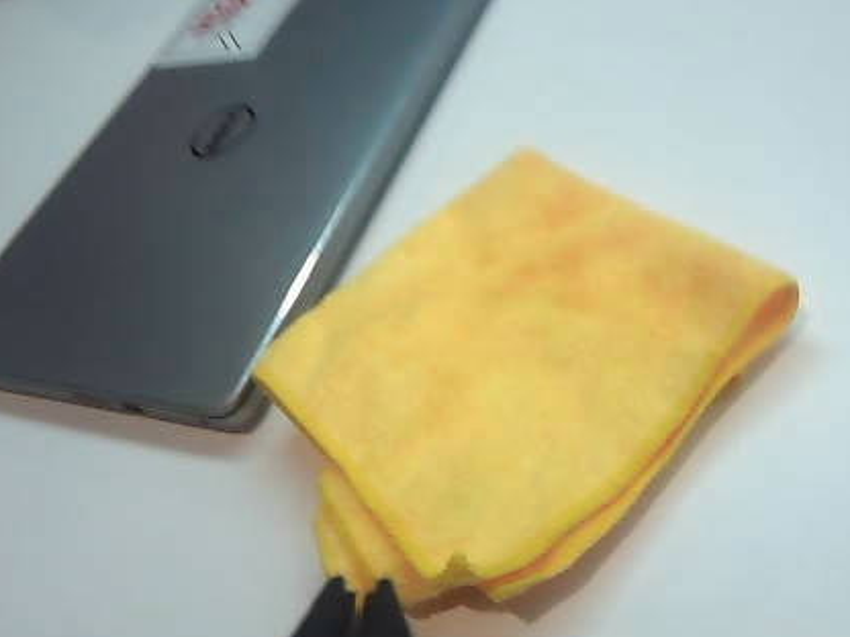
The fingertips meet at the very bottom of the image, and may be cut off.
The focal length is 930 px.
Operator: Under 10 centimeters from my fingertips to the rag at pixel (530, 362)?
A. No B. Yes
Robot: A.
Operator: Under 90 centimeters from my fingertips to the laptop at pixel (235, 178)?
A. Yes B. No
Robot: A.
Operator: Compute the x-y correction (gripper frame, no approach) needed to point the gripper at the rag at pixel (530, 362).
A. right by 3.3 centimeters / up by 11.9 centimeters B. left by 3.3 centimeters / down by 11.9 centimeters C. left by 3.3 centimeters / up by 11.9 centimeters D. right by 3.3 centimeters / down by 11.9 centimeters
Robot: D.
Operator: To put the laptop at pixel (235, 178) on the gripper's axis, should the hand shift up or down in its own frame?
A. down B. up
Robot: A.
